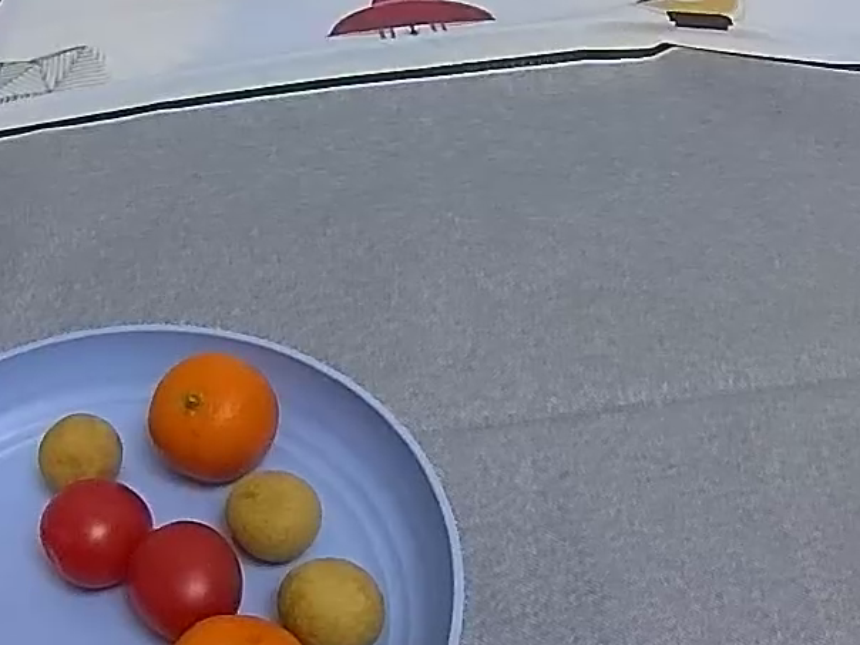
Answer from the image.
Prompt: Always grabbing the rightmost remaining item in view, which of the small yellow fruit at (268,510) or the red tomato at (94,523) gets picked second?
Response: the red tomato

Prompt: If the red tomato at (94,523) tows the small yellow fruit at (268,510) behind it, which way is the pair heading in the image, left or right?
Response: left

